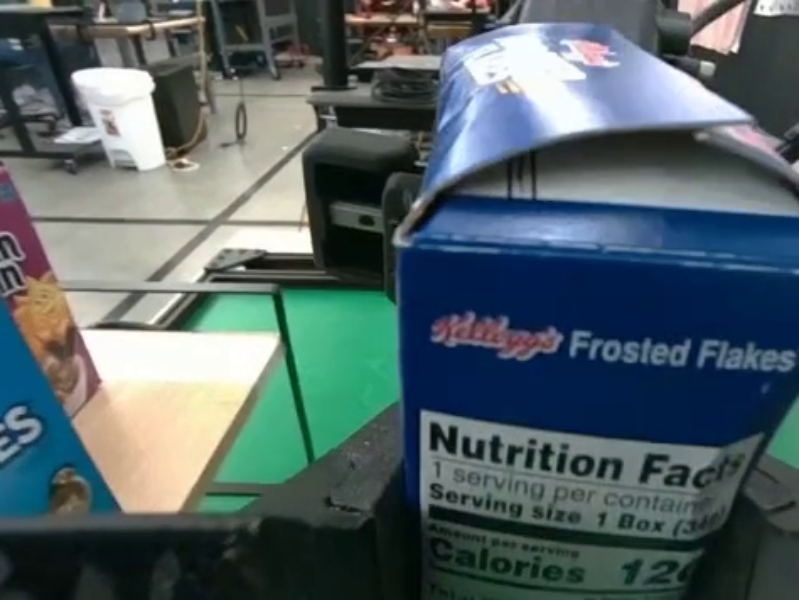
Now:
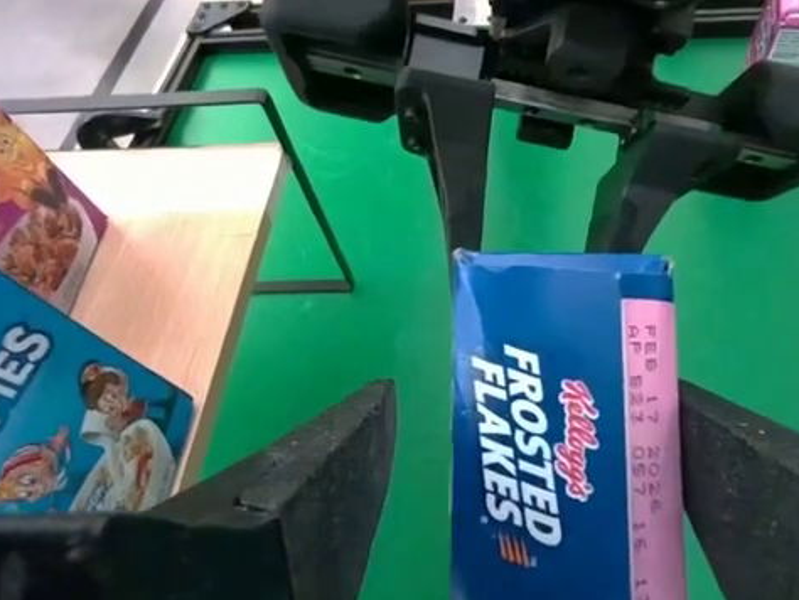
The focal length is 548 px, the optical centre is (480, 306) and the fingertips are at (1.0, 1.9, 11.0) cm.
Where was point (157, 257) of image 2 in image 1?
[141, 416]
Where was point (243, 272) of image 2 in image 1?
[223, 434]
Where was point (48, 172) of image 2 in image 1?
[68, 329]
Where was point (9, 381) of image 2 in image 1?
out of view
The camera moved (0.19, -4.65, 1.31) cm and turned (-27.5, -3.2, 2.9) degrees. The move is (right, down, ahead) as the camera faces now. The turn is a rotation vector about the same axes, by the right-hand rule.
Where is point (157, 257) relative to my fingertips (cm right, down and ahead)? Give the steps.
In image 1: (141, 416)
Lens distortion: small
With the camera's turn undone = (141, 416) rotated by (27.5, 3.2, -2.9) degrees = (177, 165)
Disparity in y = 165 - 257 = -92 px
Pixels from centre = 165 - 306 = -141 px
Depth = (focal length * move down - pixels from centre * move ahead) / disparity = (548 * (-4.65) - (-141) * 1.31) / (-92) = (-2548.2 - (-184.71)) / (-92) = -2363.49 / (-92) = 25.7 cm
Right of the camera: about -15.3 cm
Down from the camera: about -2.4 cm
From the fingertips = (right, down, depth) - fingertips = (-15.3, -2.4, 25.7) - (1.0, 1.9, 11.0) = (-16.3, -4.3, 14.7) cm
Would the fingertips close on that exact spot? no
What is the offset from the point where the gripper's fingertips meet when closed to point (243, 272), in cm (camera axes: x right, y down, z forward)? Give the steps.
In image 1: (223, 434)
Lens distortion: small
With the camera's turn undone = (223, 434) rotated by (27.5, 3.2, -2.9) degrees = (260, 178)
Disparity in y = 178 - 272 = -94 px
Pixels from centre = 178 - 306 = -128 px
Depth = (focal length * move down - pixels from centre * move ahead) / disparity = (548 * (-4.65) - (-128) * 1.31) / (-94) = (-2548.2 - (-167.68)) / (-94) = -2380.52 / (-94) = 25.3 cm
Right of the camera = (x - centre x) * depth / focal length = (243 - 480) * 25.3 / 548 = -10.9 cm
Down from the camera = (y - centre y) * depth / focal length = (272 - 306) * 25.3 / 548 = -1.6 cm
From the fingertips = (right, down, depth) - fingertips = (-10.9, -1.6, 25.3) - (1.0, 1.9, 11.0) = (-11.9, -3.5, 14.3) cm
Would the fingertips close on that exact spot? no
